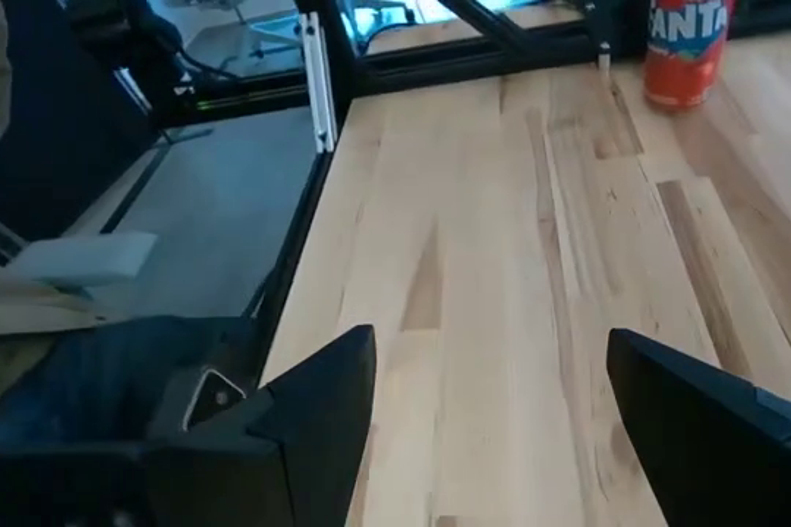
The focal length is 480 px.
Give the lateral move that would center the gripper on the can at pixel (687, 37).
185 mm right

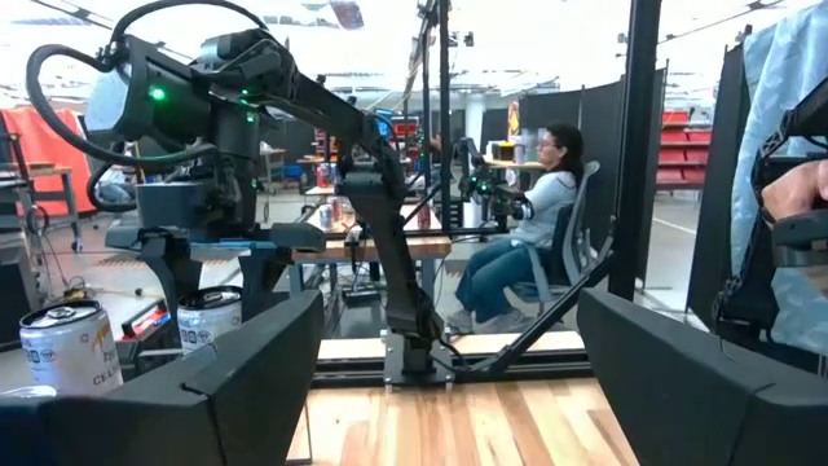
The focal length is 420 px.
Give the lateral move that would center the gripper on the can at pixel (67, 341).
287 mm left

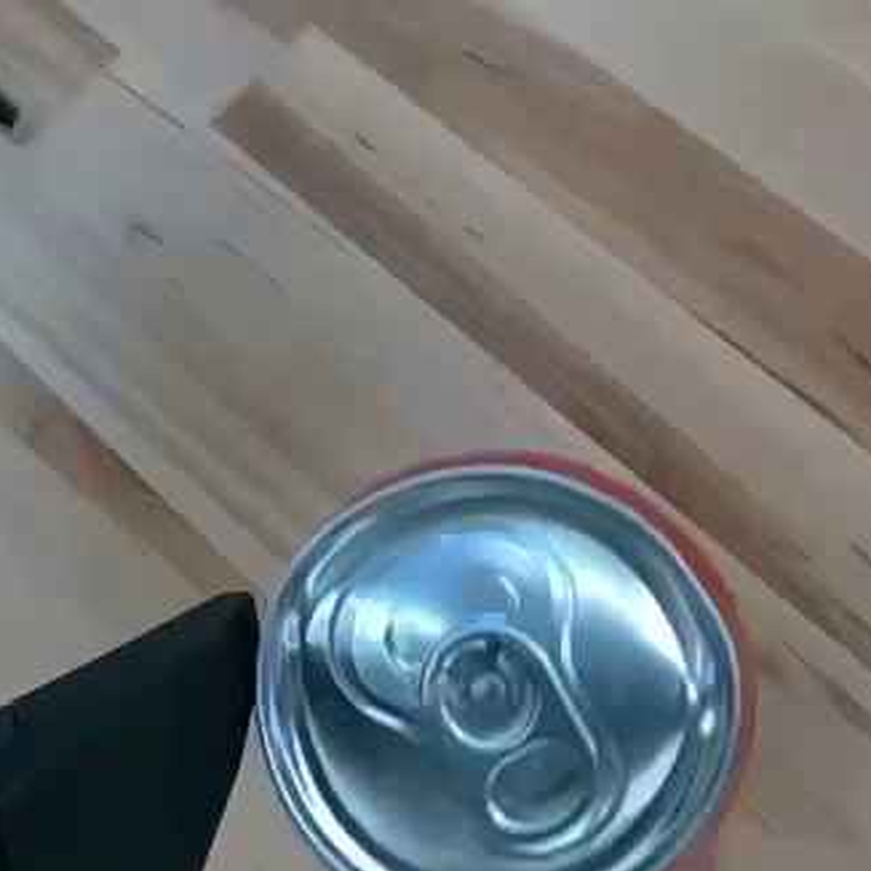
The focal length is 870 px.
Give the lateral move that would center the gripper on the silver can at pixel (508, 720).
12 mm left

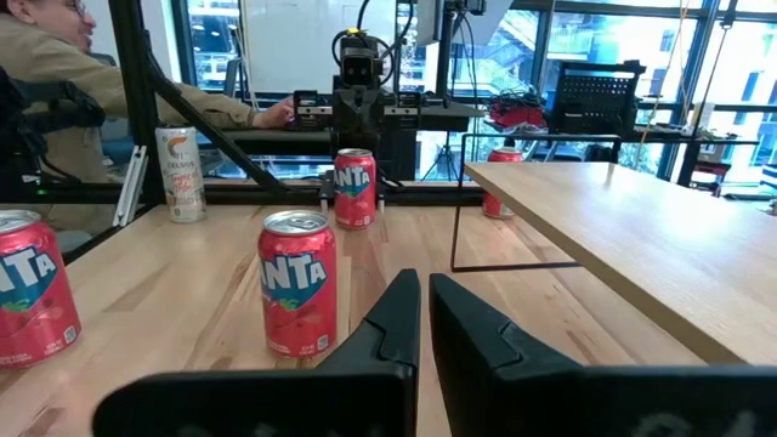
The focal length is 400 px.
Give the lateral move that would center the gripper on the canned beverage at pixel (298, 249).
88 mm left

